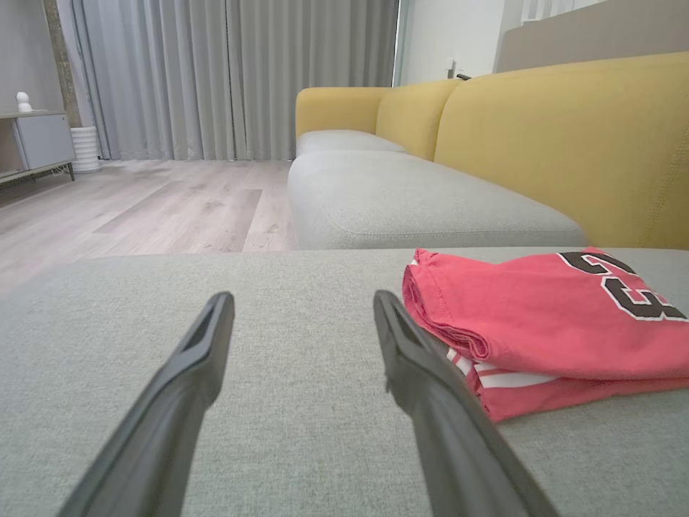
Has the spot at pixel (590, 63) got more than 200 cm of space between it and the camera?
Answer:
No
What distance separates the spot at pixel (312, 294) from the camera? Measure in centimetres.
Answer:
33.5 cm
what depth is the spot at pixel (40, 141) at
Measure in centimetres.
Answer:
204.5 cm
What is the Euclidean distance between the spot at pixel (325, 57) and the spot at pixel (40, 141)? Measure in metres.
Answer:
2.498 m
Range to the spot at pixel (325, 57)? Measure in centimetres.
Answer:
337.0 cm
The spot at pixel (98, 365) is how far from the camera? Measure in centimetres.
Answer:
23.1 cm
